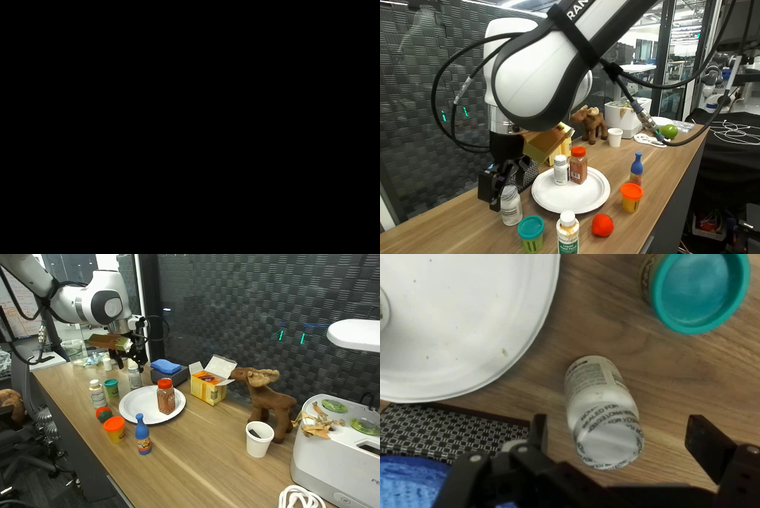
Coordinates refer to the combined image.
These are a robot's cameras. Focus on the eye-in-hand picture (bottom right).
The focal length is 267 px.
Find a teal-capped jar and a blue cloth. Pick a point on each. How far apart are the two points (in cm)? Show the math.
Teal-capped jar: pixel (697, 286), depth ≈ 14.7 cm
Blue cloth: pixel (402, 484), depth ≈ 16.1 cm
Difference across the image ≈ 20.5 cm
Depth difference = 16.1 − 14.7 = 1.4 cm
Straight-line distance = √(difference across the image² + depth difference²) = √(20.5² + 1.4²) = 20.5 cm
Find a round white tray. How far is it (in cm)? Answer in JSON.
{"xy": [479, 327], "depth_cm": 19.9}
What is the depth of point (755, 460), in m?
0.106
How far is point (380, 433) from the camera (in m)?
0.180
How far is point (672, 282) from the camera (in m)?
0.146
